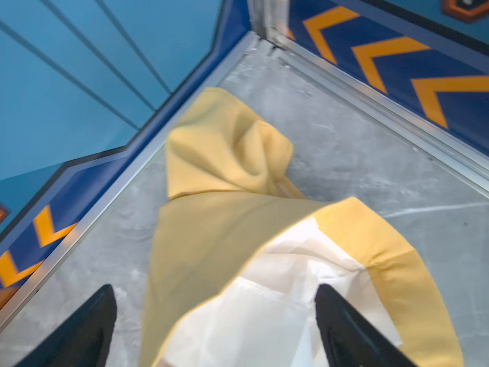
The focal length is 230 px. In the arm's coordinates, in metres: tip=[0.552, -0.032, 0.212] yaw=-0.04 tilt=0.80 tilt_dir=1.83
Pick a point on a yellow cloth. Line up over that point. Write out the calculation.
Yellow cloth: at (228, 209)
Going straight down, the gripper lands at: (260, 256)
Gap right in the picture ≈ -0.019 m
Gap up in the picture ≈ 0.045 m
Picture right, in the arm's axes = (cos(yaw), sin(yaw)) = (cos(-0.04), sin(-0.04)) = (0.999, -0.040)
Picture up, in the arm's axes = (-sin(yaw), cos(yaw)) = (0.040, 0.999)
Move = gap right * picture right + gap up * picture up = -0.019 * (0.999, -0.040) + 0.045 * (0.040, 0.999) = (-0.017, 0.046) m
Target = tip + move = (0.552, -0.032) + (-0.017, 0.046) = (0.535, 0.014) m
Distance to move = sqrt((-0.017)^2 + 0.046^2) = 0.049 m
Lined up already (within 0.02 m)? 0.049 >= 0.02, so no
